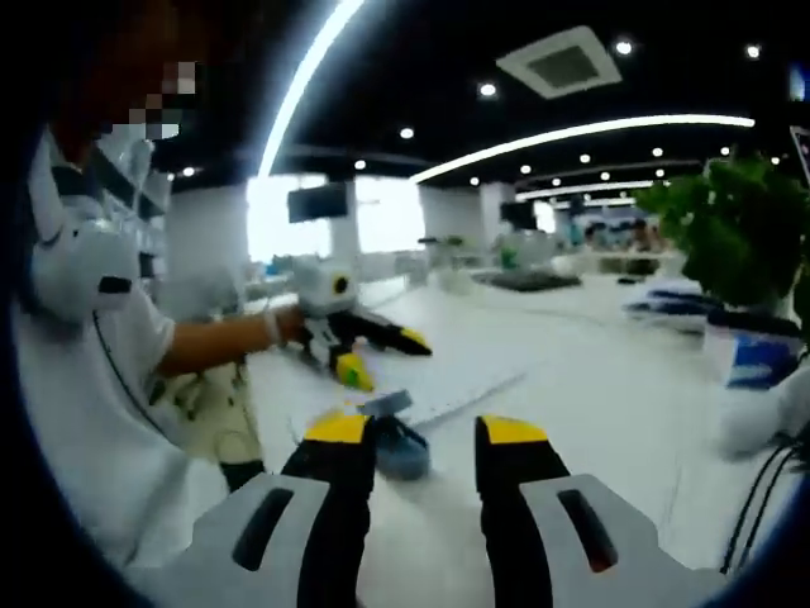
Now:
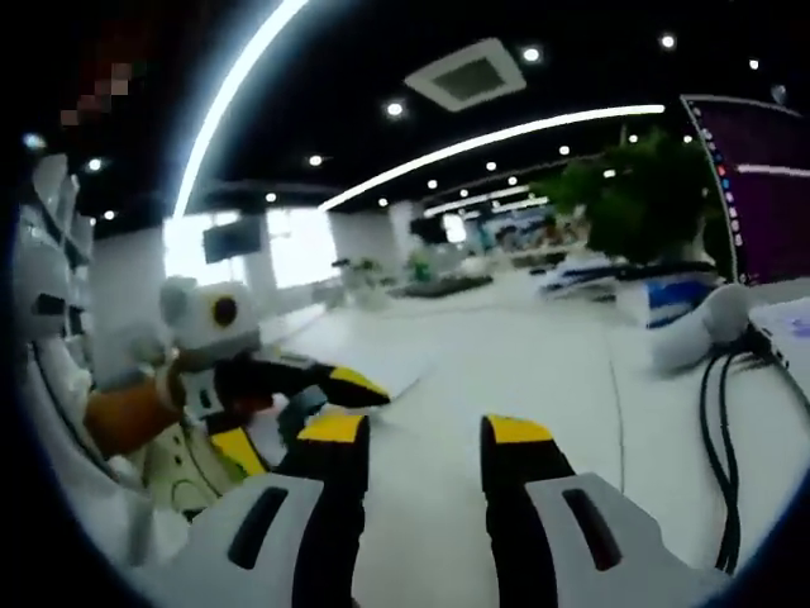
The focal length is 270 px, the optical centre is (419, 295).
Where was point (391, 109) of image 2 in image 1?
[484, 90]
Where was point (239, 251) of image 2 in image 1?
[325, 214]
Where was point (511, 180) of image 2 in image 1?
[604, 175]
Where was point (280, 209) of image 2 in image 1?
[369, 177]
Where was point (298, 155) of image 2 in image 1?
[388, 125]
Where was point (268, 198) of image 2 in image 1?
[357, 165]
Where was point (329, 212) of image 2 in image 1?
[420, 184]
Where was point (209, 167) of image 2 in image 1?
[295, 131]
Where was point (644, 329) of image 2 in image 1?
[724, 389]
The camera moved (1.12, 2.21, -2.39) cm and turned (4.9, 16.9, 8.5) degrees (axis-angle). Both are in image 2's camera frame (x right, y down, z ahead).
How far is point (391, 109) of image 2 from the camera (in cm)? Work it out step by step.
Same point in image 1: (484, 90)
Lens distortion: too large to triangulate
Estimated depth ~ 280.5 cm
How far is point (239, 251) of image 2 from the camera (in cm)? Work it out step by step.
Same point in image 1: (325, 214)
Lens distortion: too large to triangulate
Estimated depth ~ 193.9 cm
